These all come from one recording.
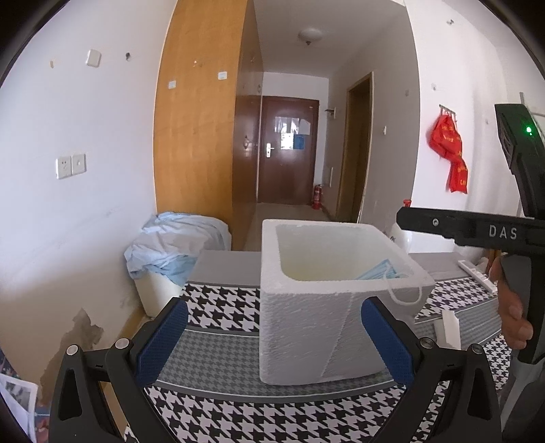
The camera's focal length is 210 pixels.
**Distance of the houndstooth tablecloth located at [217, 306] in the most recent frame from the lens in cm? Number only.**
35.7

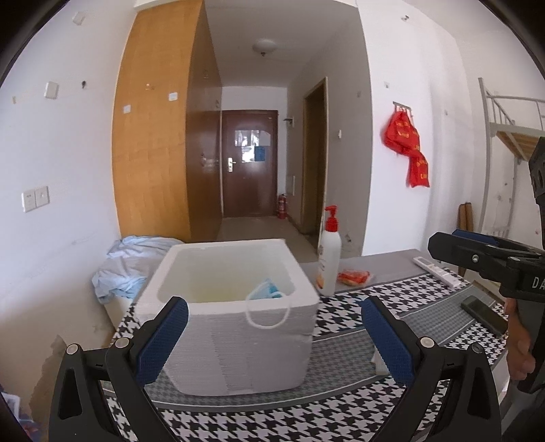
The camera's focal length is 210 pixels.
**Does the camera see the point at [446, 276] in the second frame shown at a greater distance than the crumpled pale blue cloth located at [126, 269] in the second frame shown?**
Nope.

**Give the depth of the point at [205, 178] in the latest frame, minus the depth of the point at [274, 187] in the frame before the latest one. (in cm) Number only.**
-182.6

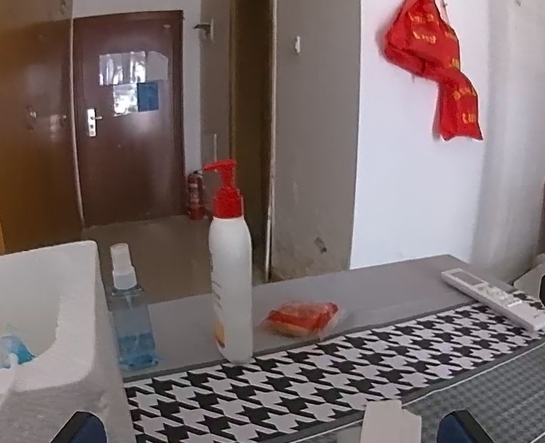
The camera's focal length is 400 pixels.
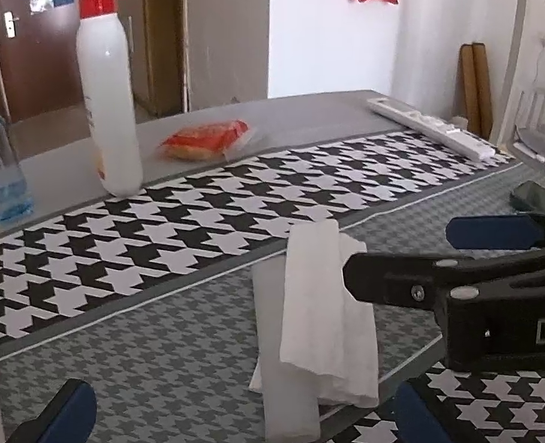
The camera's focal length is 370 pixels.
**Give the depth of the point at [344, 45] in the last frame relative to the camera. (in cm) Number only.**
143.6

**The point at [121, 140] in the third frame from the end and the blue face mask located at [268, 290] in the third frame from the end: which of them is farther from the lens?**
point at [121, 140] in the third frame from the end

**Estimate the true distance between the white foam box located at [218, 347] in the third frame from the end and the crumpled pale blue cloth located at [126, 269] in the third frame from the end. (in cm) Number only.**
112.4

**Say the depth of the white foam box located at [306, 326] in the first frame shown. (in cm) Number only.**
17.0

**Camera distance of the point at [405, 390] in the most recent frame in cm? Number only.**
9.6

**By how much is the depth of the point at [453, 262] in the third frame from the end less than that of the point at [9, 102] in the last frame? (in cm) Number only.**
264.6

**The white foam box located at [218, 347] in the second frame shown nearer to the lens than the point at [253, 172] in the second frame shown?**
Yep.

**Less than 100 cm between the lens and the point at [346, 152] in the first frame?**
Nope.

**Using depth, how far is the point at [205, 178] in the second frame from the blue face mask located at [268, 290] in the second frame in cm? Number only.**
204.1

